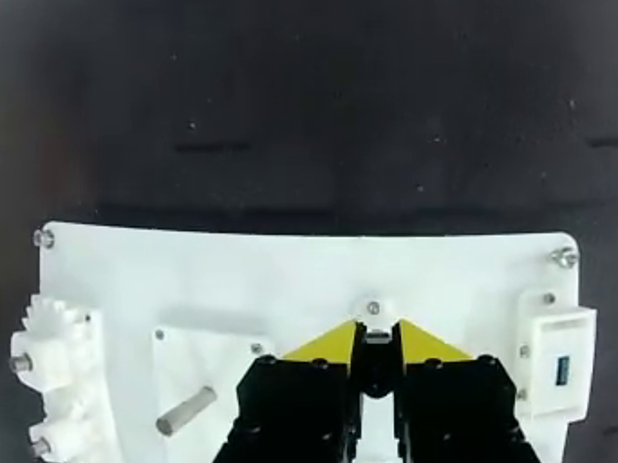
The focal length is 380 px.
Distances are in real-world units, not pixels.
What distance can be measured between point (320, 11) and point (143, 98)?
0.11 meters

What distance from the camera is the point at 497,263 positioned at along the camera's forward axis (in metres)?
0.15

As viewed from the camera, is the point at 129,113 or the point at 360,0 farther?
the point at 129,113

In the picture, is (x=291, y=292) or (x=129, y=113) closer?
(x=291, y=292)

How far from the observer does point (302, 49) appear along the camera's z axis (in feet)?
0.59

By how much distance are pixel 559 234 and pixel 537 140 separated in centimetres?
4.7

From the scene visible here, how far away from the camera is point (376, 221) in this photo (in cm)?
16.7

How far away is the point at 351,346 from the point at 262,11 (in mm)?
179

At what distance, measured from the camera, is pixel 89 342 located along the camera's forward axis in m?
0.17

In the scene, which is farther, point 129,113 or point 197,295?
point 129,113

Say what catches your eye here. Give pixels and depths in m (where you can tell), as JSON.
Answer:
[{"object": "thin USB connector", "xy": [374, 337]}, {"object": "blue USB socket", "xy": [562, 369], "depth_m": 0.121}]

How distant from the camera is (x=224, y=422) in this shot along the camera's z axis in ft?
0.53

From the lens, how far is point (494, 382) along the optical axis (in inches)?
2.95

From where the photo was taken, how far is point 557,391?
0.398ft

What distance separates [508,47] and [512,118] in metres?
0.04

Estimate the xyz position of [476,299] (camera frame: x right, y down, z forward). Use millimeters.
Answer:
(69, 30, 149)

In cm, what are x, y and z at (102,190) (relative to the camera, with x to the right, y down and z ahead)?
(-12.1, -1.9, 19.7)

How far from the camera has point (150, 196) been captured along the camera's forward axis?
19.0 cm
